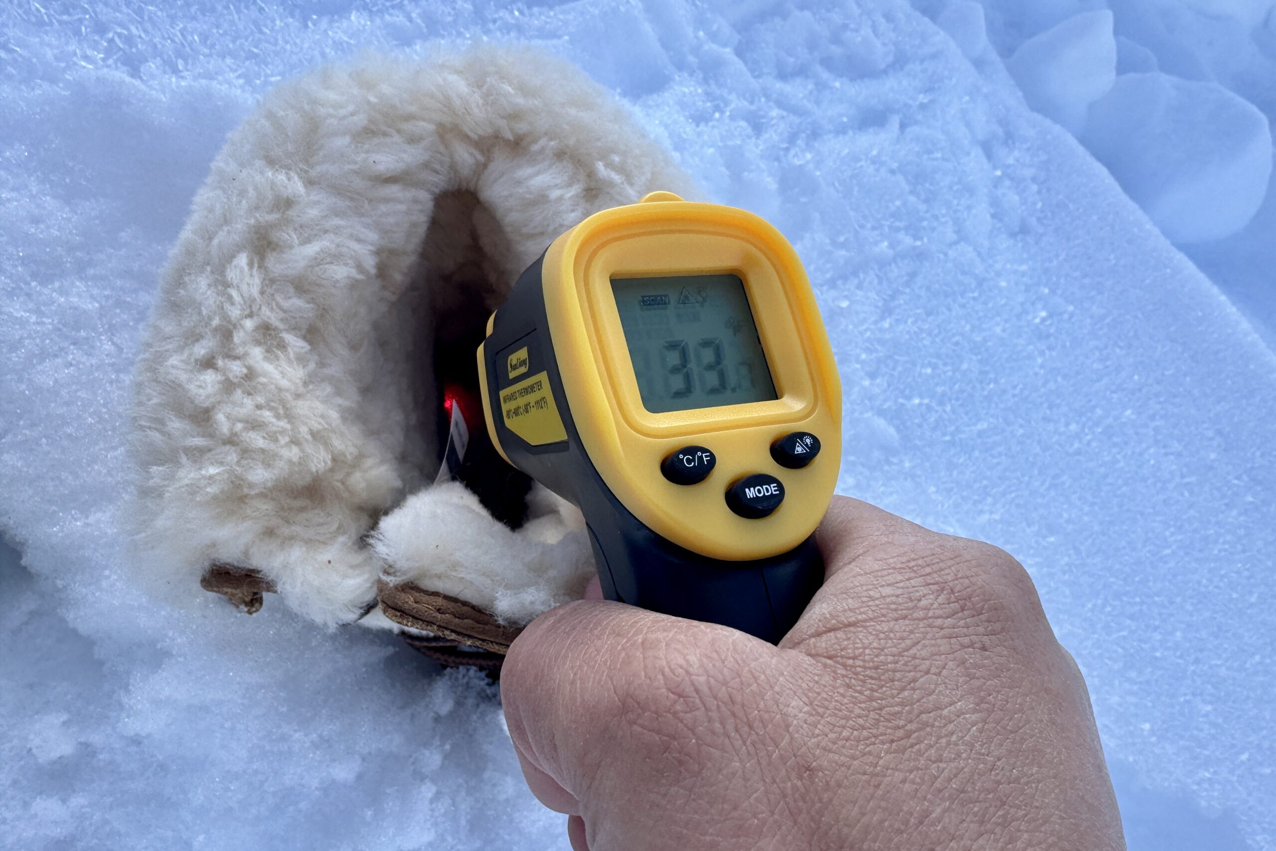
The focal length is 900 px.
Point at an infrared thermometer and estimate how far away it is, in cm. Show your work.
Pixel: (674, 407)
Edge pixels: (601, 212), (769, 641)
Apparent size = √((769 - 601)² + (641 - 212)²) = 461 px
Actual size ≈ 9.0 cm
Distance = focal length · actual size / apparent size = 900 · 9.0 / 461 = 17.6 cm
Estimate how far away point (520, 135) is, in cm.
20.8
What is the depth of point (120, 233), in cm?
25.0
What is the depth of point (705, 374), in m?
0.183
